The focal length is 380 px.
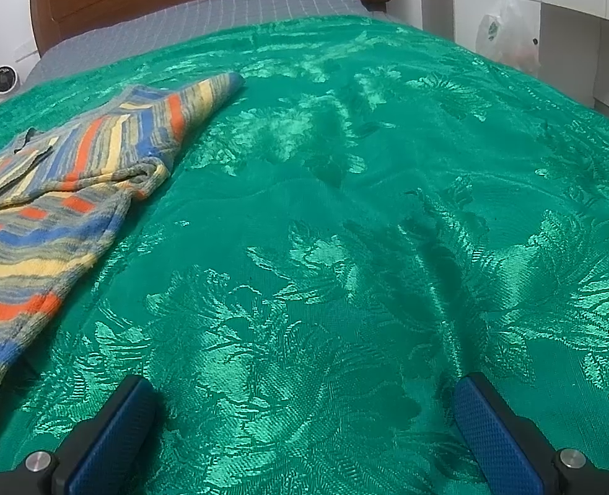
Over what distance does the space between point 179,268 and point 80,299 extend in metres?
0.048

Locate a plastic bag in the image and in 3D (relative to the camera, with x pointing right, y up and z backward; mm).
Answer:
(508,26), at (798, 875, -1160)

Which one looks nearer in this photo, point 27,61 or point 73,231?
point 73,231

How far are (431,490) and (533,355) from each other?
0.051 metres

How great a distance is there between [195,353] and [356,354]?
0.051 metres

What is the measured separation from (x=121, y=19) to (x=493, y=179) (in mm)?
1910

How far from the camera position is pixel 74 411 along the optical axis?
0.100 meters

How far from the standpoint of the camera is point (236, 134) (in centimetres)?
25.5

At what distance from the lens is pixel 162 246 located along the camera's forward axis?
164 mm

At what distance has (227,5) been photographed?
4.090 feet

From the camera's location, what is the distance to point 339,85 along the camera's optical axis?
0.314 m

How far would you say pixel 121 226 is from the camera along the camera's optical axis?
0.601ft

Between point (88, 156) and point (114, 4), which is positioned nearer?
point (88, 156)

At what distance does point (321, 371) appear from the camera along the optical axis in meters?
0.107

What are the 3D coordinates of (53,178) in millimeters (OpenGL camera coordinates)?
(-185, 53, -235)

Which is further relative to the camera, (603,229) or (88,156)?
(88,156)

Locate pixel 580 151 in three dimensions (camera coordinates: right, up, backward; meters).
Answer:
(0.172, 0.063, -0.187)

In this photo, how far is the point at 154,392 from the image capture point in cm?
10.3
